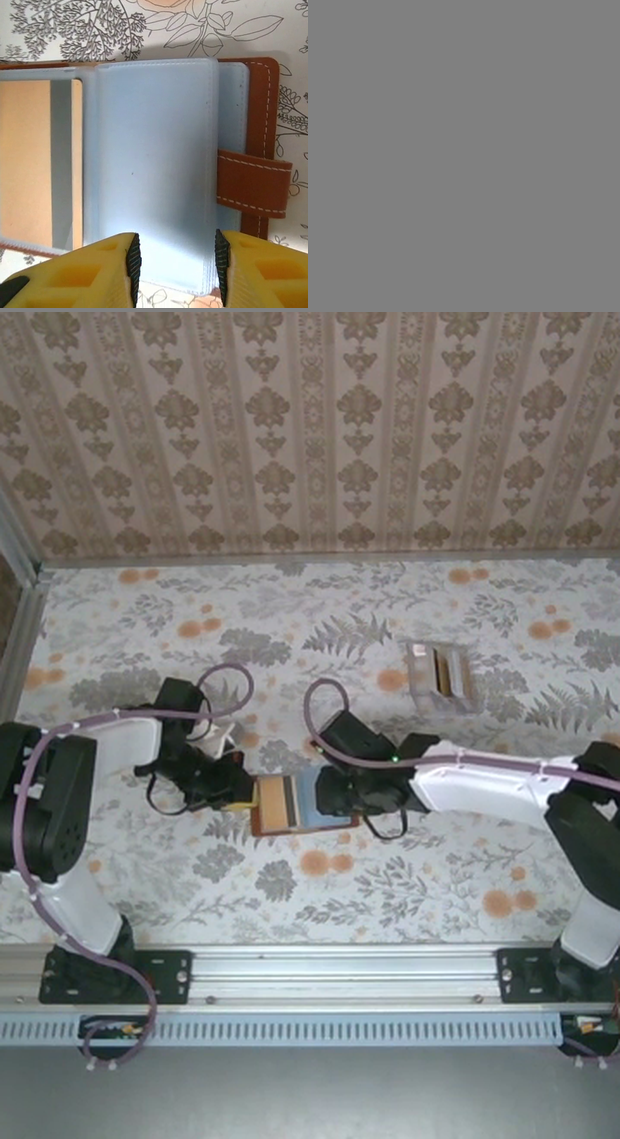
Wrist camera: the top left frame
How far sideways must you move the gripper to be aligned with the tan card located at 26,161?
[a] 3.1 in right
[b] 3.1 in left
[b]
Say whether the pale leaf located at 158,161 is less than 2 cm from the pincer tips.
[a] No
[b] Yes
[a]
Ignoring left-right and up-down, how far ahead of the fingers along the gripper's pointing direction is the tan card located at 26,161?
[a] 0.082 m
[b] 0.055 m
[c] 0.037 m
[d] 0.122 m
[b]
